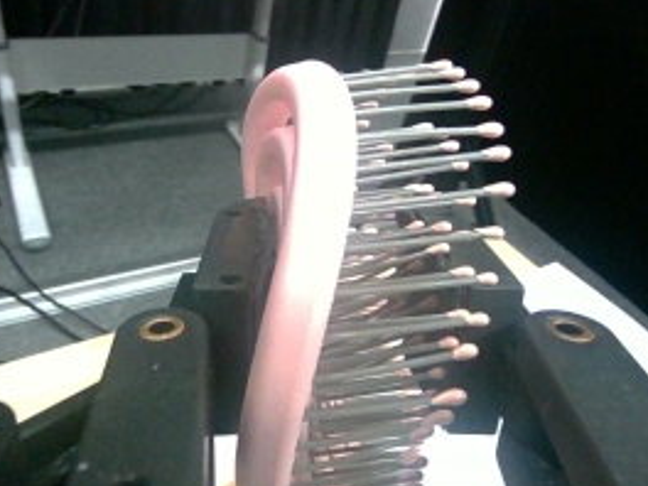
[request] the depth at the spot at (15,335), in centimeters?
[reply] About 110.8cm.
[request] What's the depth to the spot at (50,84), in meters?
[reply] About 1.432m.
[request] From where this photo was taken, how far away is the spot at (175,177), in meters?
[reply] About 1.643m.
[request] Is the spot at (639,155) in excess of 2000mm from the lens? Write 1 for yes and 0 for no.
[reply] 0
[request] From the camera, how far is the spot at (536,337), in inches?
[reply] About 2.9in.
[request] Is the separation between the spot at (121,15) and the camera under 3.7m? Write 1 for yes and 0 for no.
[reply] 1
